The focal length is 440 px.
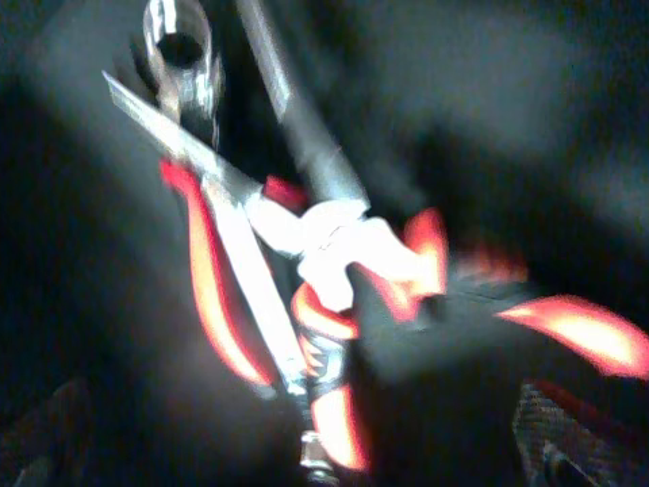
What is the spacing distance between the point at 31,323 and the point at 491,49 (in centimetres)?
16.5

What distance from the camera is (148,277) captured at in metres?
0.152

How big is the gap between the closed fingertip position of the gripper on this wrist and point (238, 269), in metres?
0.050

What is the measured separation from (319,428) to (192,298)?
0.213 feet

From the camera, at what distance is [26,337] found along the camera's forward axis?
0.466 ft

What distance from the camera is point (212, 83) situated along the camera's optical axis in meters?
0.116

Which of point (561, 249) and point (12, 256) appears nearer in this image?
point (561, 249)

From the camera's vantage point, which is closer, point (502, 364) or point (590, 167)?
point (590, 167)

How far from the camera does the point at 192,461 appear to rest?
0.560 feet

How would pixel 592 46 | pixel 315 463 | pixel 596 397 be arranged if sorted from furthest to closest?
pixel 315 463 → pixel 596 397 → pixel 592 46

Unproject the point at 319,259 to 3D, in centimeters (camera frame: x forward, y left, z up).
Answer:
(11.5, 0.1, -0.4)

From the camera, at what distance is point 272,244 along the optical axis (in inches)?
4.66

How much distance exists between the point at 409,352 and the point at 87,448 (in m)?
0.098

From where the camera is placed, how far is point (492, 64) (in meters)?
0.111

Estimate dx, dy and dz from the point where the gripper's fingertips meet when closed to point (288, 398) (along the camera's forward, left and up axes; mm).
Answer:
(66, 8, -22)

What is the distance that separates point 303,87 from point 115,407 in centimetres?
13.1

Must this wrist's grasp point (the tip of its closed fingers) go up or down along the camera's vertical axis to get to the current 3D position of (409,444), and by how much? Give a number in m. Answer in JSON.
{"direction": "down", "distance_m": 0.039}

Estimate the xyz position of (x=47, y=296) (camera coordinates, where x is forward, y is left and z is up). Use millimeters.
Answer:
(155, 101, -20)

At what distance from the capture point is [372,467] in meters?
0.167

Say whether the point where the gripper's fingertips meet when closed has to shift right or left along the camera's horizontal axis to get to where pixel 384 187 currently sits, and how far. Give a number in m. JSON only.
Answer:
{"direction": "right", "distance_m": 0.022}

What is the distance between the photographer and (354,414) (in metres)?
0.157

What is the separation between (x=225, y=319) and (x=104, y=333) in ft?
0.181

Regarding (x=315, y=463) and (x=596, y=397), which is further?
(x=315, y=463)

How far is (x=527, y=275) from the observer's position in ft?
0.428

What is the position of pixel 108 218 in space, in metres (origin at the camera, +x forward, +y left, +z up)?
(0.145, 0.073, 0.008)

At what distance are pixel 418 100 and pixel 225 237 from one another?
66 millimetres

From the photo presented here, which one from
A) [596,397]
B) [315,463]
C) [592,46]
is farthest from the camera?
[315,463]
